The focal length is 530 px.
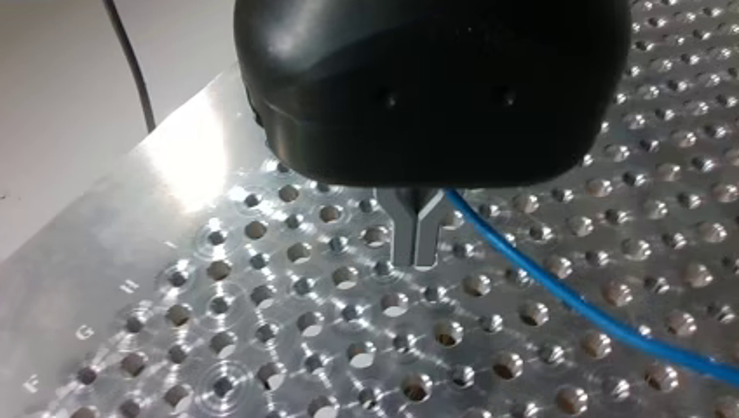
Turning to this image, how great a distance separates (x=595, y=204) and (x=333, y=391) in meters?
0.115

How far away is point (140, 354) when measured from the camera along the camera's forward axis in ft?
0.567

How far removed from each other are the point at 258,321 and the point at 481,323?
7.4 cm

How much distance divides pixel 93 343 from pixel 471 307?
12.5 cm

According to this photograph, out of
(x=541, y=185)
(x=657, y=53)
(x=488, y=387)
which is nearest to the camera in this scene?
(x=488, y=387)

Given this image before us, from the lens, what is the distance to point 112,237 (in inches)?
7.86

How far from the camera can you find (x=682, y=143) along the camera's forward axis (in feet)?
0.689

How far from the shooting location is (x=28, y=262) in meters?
0.196

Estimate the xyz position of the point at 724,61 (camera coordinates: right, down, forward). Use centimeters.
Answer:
(15.5, -7.3, 23.5)

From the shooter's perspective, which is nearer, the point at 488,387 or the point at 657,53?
the point at 488,387

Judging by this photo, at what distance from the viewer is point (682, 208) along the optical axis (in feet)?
0.632

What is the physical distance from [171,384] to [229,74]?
0.482 feet

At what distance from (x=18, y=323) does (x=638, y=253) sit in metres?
0.214

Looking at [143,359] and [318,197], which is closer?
[143,359]

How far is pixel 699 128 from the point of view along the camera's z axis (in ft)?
0.702

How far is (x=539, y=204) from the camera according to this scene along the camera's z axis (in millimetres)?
197

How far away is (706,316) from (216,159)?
18.7cm

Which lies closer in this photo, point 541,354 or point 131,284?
point 541,354

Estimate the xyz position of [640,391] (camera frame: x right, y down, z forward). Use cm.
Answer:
(7.8, 4.9, 15.7)

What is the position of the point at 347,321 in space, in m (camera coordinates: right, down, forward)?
(-0.009, 0.032, 0.175)

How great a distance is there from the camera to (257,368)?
0.168 m

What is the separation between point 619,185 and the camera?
20.0 cm

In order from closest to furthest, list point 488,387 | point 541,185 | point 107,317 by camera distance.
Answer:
point 488,387
point 107,317
point 541,185
